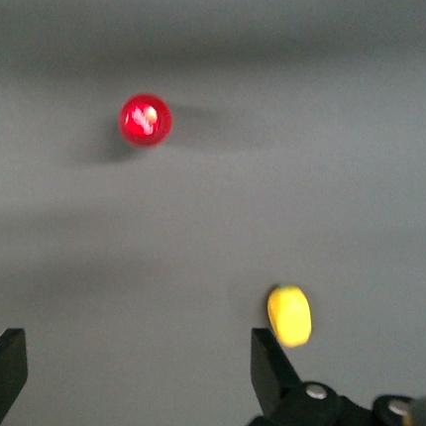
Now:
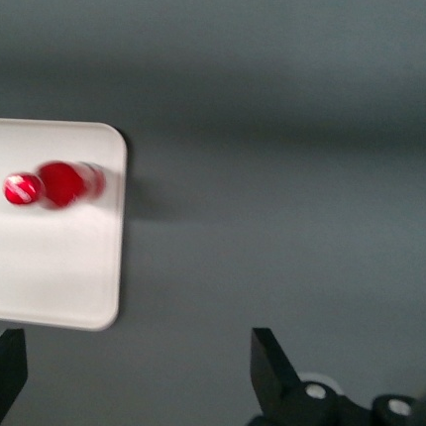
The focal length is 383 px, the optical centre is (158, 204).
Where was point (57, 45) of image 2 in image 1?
out of view
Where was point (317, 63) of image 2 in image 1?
out of view
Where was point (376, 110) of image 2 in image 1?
[187, 36]
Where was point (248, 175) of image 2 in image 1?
[69, 119]
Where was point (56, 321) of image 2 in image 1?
out of view
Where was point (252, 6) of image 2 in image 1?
out of view
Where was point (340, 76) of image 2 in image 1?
[145, 4]
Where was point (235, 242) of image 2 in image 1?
[68, 188]
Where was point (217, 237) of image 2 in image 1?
[49, 185]
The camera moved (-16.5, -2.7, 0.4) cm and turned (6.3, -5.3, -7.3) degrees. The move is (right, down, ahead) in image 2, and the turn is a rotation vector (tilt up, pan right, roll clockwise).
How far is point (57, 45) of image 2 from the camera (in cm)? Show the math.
Match in image 1: out of view, so can't triangulate
Estimated depth ~ 48.3 cm
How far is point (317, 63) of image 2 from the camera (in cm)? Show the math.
Match in image 1: out of view, so can't triangulate
Estimated depth ~ 45.7 cm
